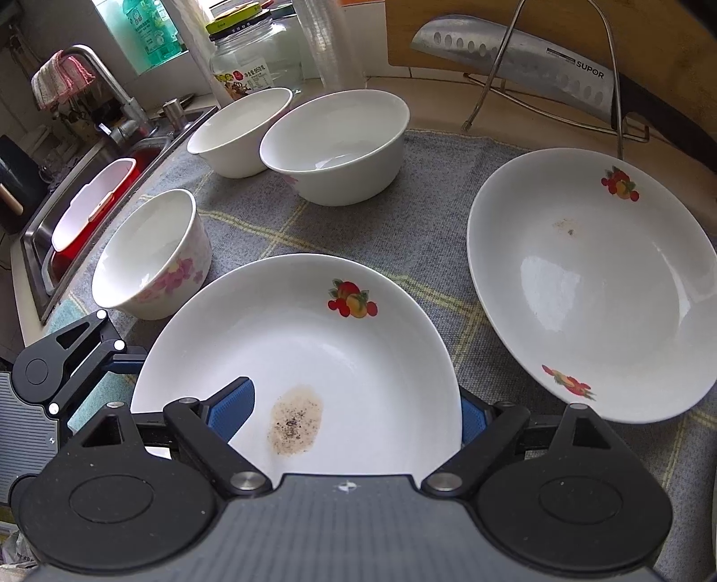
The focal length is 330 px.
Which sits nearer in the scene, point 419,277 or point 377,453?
point 377,453

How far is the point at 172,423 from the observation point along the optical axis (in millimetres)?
74

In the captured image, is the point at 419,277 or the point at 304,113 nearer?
the point at 419,277

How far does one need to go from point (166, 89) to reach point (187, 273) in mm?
649

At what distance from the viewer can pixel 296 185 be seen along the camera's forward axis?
20.9 centimetres

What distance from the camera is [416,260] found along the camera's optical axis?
19.7 centimetres

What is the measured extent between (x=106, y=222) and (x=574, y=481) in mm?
503

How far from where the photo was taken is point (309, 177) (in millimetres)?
191

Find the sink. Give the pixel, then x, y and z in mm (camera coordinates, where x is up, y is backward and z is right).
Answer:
(90, 197), at (206, -465, -486)

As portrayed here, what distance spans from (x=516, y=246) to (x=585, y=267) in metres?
0.048

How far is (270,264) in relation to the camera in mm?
164

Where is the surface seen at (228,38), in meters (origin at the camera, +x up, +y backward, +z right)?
(0.312, -0.274, -0.139)

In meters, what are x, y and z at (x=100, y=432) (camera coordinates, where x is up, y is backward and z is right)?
(-0.035, -0.068, -0.068)

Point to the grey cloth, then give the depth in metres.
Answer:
(403,224), 0.214 metres

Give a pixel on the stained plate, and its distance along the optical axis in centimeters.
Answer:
[314, 340], 16.2 centimeters

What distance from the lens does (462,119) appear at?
0.858 ft

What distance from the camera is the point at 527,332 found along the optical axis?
5.75 inches

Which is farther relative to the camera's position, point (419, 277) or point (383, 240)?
point (383, 240)

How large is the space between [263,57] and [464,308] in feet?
1.163

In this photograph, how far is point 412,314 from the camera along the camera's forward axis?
13.3cm
